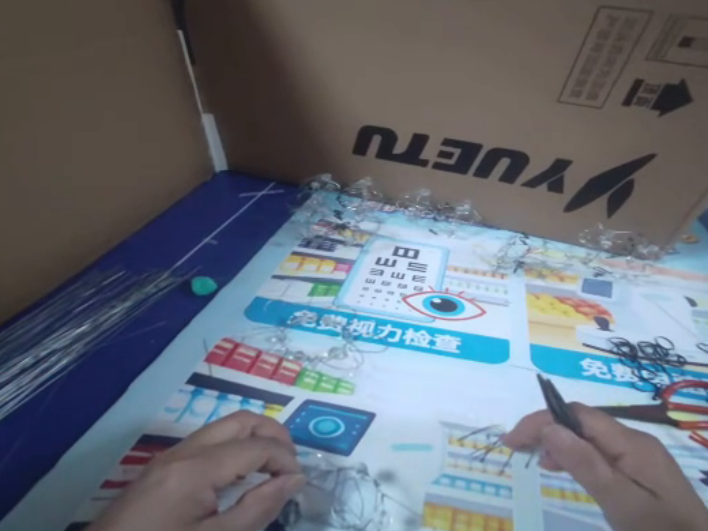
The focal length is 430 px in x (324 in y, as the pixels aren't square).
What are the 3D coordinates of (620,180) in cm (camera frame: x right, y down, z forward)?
(31.2, -13.3, 47.3)

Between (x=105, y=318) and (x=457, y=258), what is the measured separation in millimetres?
369

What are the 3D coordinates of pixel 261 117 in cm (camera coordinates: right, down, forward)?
(-12.5, -27.4, 60.6)

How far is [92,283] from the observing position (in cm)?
45.3

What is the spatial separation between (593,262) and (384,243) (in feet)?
0.847

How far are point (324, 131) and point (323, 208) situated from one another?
143 millimetres

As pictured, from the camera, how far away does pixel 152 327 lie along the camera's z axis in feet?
1.330

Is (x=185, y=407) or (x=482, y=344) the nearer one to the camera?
(x=185, y=407)

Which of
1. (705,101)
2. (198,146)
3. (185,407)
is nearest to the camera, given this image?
(185,407)

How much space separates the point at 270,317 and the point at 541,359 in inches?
10.03

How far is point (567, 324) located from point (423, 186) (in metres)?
0.289

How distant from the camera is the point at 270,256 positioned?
0.503 meters

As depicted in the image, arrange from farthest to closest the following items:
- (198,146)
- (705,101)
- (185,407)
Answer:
(198,146)
(705,101)
(185,407)

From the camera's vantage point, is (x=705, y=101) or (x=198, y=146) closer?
(x=705, y=101)

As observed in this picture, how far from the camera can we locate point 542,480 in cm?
28.7

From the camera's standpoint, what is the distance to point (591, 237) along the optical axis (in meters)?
0.497

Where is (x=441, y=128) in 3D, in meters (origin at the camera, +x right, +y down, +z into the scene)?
(0.107, -0.223, 0.510)

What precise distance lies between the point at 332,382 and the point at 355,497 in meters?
0.107

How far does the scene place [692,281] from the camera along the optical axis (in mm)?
490

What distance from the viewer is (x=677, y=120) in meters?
0.401

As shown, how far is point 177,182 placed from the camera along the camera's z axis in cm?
59.1

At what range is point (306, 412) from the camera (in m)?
0.331
